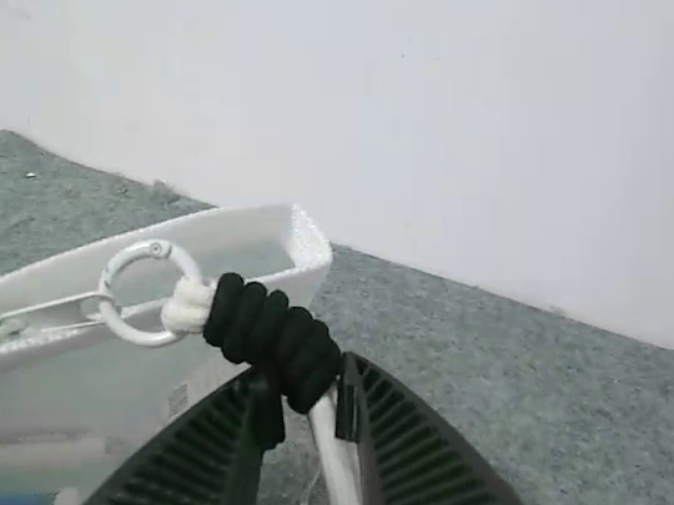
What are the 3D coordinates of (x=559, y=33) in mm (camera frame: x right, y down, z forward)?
(154, -152, 389)

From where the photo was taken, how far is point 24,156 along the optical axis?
675 millimetres

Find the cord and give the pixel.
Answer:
(277, 338)

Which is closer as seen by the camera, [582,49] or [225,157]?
[582,49]

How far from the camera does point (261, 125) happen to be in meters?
0.528

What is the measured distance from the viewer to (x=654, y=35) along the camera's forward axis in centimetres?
36.8

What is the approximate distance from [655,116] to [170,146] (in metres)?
0.441

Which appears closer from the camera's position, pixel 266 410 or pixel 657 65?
pixel 266 410

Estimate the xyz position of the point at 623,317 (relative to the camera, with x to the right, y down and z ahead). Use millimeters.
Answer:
(245, 55, 476)

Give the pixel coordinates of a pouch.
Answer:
[127, 348]

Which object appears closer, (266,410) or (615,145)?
(266,410)

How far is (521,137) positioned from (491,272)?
0.421ft

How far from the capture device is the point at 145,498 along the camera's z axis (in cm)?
8.4

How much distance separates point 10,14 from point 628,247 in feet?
2.038

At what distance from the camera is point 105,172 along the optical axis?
651 millimetres

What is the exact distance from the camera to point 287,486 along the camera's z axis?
1.131 feet

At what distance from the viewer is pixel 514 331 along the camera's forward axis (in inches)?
18.09

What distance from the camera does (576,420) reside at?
1.276ft

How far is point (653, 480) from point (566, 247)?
0.189 metres
